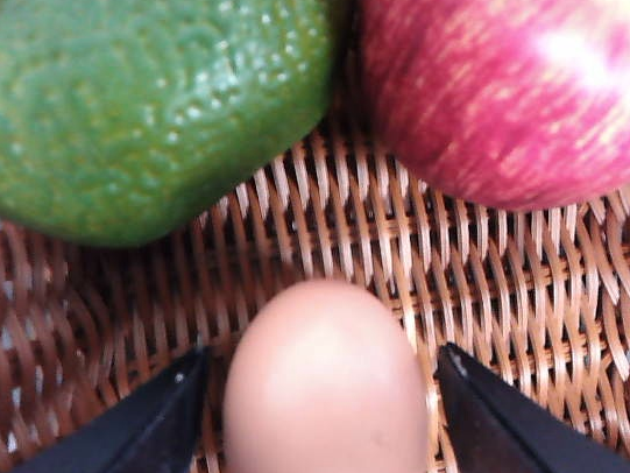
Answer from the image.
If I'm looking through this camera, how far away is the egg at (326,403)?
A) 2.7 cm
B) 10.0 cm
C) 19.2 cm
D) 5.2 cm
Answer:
B
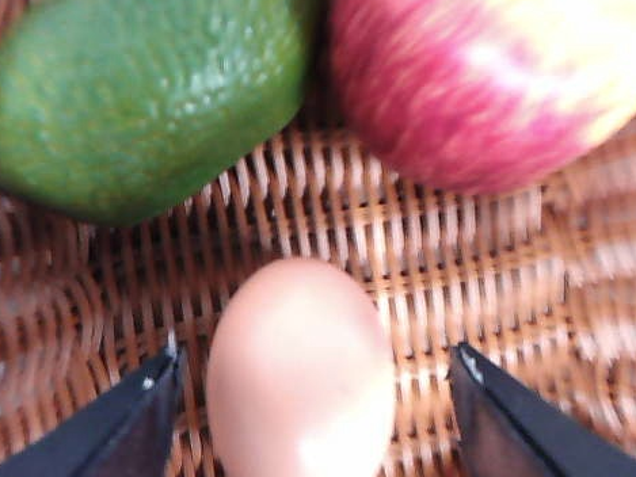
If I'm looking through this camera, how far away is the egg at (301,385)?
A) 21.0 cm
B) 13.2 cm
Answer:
B
